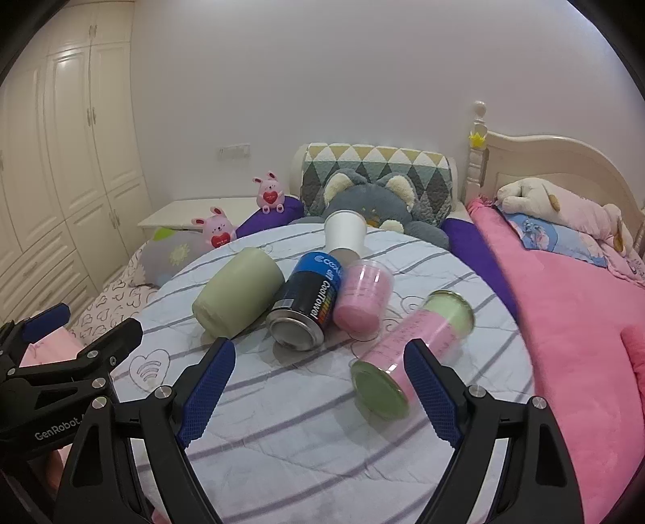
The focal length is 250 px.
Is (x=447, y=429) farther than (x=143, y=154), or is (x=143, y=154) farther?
(x=143, y=154)

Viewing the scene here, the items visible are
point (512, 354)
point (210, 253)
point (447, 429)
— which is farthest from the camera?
point (210, 253)

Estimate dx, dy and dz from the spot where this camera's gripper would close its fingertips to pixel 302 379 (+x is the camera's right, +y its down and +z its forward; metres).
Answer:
(-0.018, 0.066, 0.102)

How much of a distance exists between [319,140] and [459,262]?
98.6 cm

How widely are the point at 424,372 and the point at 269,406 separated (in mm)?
168

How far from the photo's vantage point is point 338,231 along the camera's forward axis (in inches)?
14.31

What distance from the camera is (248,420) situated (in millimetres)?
193

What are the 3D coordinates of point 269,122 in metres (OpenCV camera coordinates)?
(-0.258, -0.792, 1.086)

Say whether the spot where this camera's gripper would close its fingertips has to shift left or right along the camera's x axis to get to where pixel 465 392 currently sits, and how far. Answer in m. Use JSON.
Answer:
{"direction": "right", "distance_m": 0.050}

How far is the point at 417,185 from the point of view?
2.985ft

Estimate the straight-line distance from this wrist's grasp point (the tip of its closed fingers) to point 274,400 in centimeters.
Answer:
12.3

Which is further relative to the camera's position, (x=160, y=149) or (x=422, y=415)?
(x=160, y=149)

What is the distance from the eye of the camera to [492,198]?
955 mm

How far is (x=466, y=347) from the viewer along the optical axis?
24.2 centimetres

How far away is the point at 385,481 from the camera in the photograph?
0.466ft

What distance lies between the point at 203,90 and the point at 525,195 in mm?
1743

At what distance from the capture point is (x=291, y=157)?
3.870 feet

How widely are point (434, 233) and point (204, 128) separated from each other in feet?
4.463

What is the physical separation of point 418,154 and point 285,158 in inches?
26.42

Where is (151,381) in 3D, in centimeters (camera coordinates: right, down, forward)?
(-18.9, 11.8, 21.5)

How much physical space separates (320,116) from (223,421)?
4.001 ft

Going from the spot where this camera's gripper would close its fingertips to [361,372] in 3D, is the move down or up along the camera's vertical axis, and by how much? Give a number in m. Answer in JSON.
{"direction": "down", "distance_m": 0.039}

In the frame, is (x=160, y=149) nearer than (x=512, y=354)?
No

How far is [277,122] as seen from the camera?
3.536ft

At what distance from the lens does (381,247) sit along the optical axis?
421 mm

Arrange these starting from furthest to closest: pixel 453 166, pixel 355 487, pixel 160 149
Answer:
pixel 160 149 > pixel 453 166 > pixel 355 487

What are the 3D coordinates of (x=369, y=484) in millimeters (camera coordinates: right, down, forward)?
(39, 164, 142)
